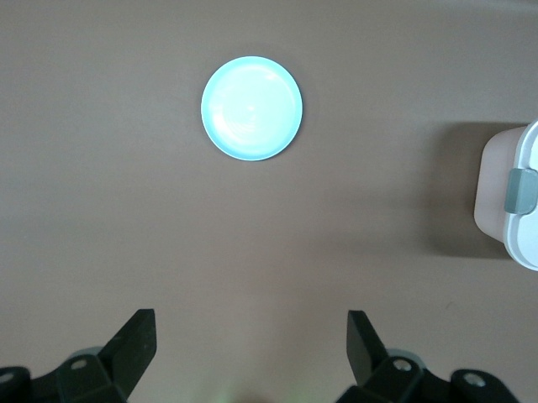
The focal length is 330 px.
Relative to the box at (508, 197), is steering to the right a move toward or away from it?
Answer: toward
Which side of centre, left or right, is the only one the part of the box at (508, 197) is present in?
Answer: right
